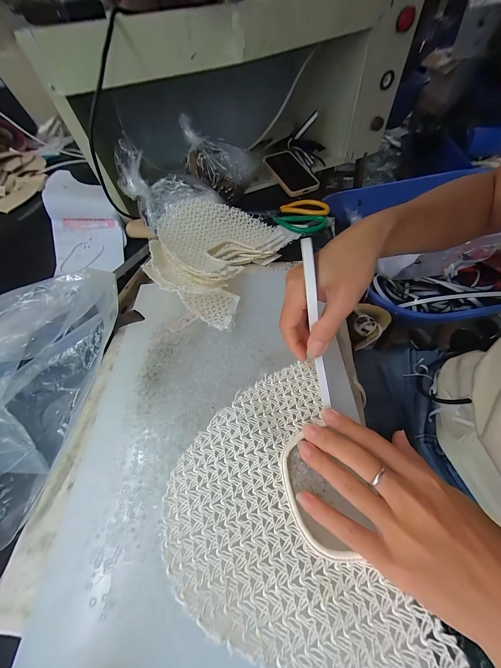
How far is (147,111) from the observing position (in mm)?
477

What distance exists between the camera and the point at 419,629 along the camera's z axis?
0.451ft

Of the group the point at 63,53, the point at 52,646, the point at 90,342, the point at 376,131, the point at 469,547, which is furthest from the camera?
the point at 376,131

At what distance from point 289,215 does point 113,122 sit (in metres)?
0.437

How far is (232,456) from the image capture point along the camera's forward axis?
0.194 metres

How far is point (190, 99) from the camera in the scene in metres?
0.457

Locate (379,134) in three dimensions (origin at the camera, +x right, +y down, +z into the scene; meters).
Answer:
(0.319, -0.492, 0.564)

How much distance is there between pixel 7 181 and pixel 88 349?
566mm

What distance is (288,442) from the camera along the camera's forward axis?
20.0cm

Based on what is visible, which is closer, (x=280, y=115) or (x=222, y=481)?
(x=222, y=481)

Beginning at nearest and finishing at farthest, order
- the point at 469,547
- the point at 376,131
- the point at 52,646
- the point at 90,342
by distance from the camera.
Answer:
the point at 469,547, the point at 52,646, the point at 90,342, the point at 376,131

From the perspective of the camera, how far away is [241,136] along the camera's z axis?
621 mm

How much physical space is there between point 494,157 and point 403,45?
1.460 metres

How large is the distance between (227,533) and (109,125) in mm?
754

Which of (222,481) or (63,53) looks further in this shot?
(63,53)

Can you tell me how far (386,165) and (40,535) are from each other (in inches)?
105.08

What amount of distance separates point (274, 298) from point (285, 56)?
463 mm

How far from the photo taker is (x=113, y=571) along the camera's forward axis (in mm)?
167

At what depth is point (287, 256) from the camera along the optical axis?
1.325ft

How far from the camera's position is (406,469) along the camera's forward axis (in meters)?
0.159

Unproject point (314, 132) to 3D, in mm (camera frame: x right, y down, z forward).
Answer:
(162, -508, 575)

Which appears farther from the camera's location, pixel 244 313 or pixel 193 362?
pixel 244 313

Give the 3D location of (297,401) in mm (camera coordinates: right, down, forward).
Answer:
(45, 65, 222)
